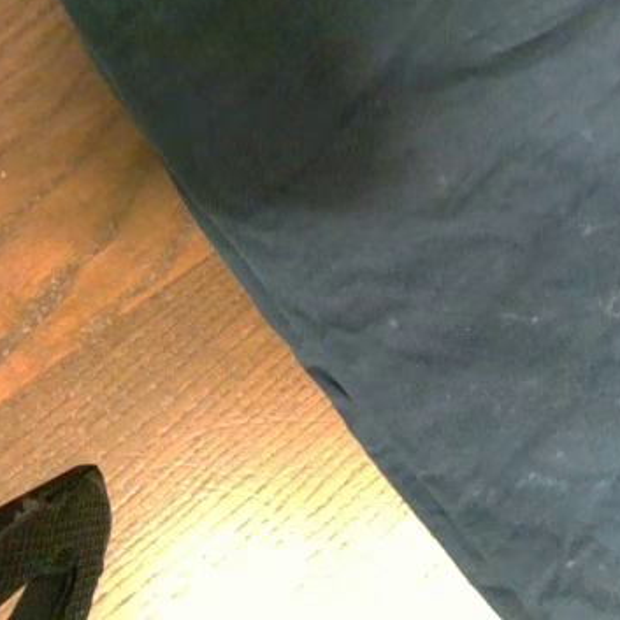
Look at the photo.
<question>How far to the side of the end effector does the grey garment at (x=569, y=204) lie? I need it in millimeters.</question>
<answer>right by 68</answer>
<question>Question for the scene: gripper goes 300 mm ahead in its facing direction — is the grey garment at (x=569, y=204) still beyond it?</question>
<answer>no</answer>
